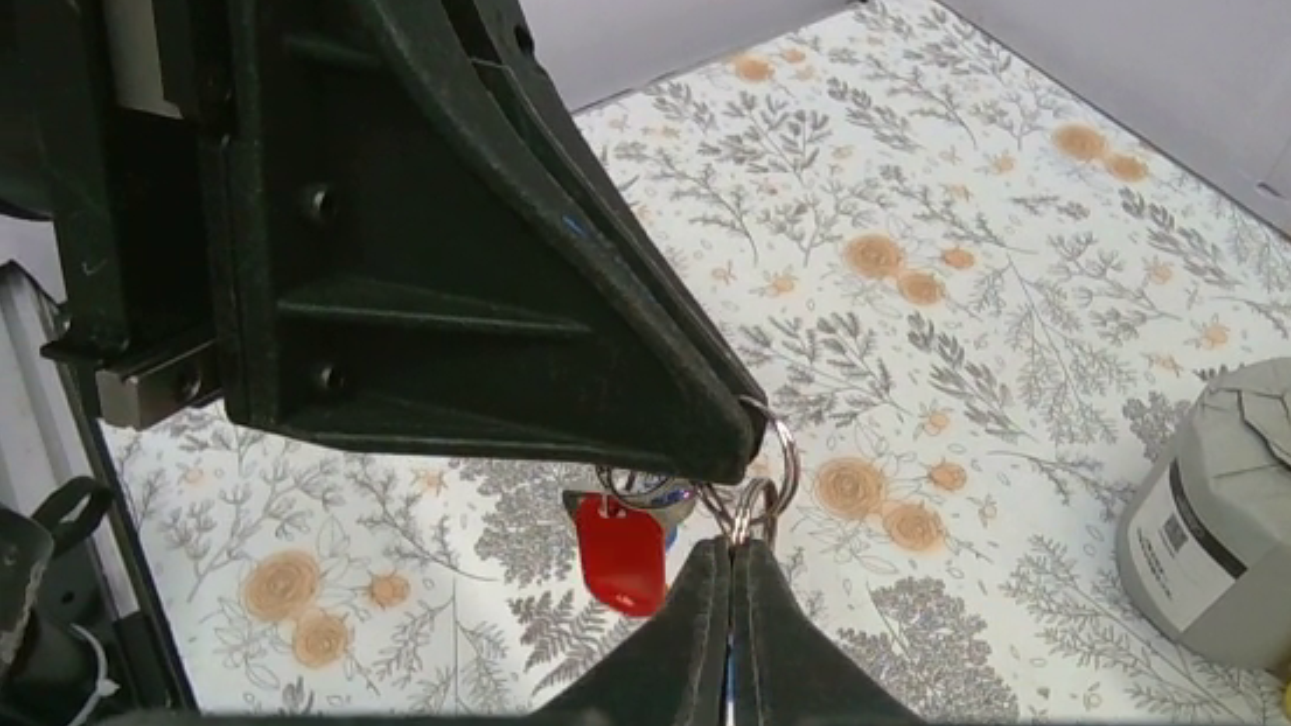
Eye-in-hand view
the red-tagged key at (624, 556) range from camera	20.5 cm
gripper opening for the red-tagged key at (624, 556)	2.0 cm
